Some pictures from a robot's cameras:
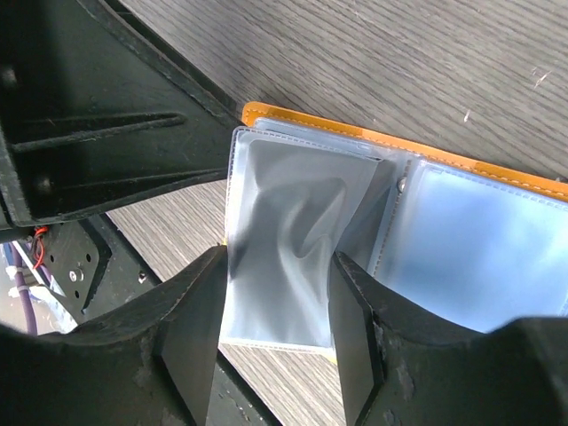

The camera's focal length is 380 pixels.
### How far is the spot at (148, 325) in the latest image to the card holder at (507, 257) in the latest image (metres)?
About 0.108 m

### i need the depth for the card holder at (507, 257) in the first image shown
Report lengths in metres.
About 0.121 m

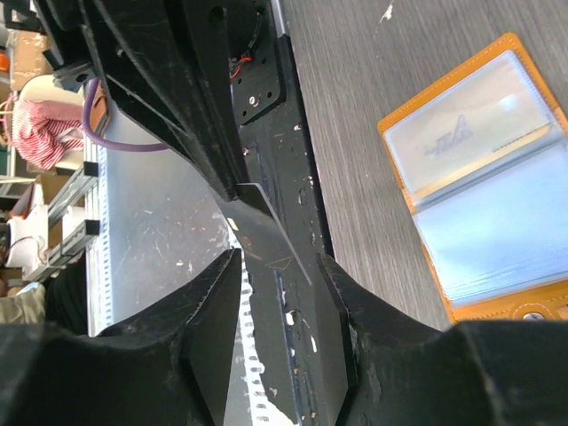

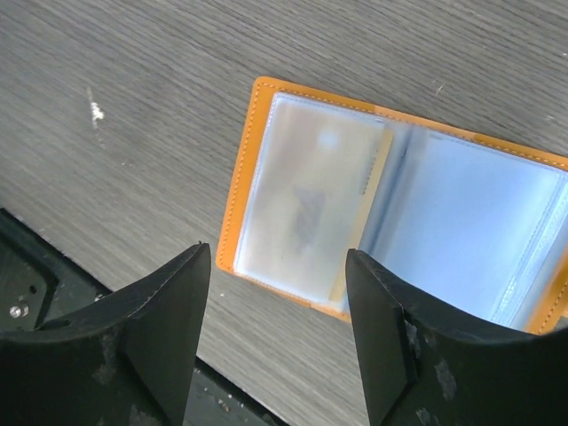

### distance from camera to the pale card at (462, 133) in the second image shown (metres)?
About 0.245 m

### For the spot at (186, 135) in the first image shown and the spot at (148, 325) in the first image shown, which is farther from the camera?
The spot at (186, 135) in the first image shown

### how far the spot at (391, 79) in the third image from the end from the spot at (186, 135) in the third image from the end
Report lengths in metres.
About 0.078 m

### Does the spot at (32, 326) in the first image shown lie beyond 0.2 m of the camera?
Yes

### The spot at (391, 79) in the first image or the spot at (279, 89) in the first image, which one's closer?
The spot at (391, 79) in the first image

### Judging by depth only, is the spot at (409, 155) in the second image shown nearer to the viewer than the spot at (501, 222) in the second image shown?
No

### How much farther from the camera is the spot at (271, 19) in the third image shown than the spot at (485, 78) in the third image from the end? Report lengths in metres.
0.053 m

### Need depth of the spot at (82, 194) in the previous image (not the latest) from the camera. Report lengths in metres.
About 0.794 m

